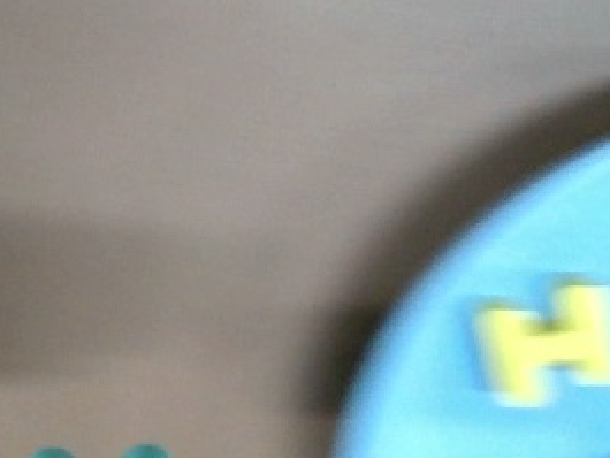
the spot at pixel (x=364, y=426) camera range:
22.5 centimeters
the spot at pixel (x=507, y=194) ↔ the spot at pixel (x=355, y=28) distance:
5.9 centimeters
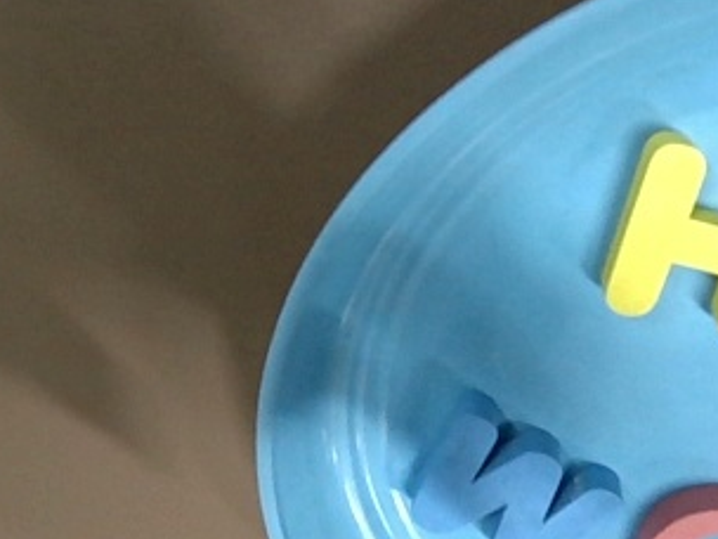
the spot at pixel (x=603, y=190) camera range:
15.2 centimeters
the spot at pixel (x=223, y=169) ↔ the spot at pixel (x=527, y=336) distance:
6.3 centimeters
